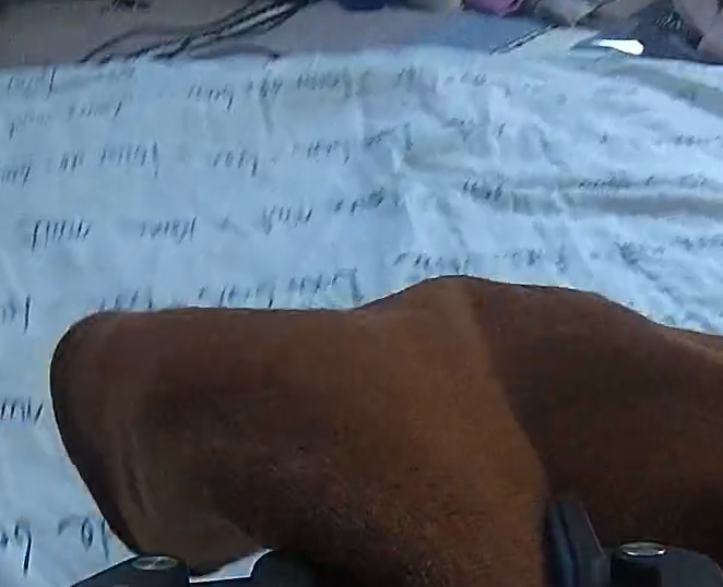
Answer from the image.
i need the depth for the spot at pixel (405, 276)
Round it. 0.42 metres
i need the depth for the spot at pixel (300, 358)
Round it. 0.15 metres
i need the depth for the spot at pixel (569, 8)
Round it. 0.98 metres
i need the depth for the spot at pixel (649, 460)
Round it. 0.16 metres
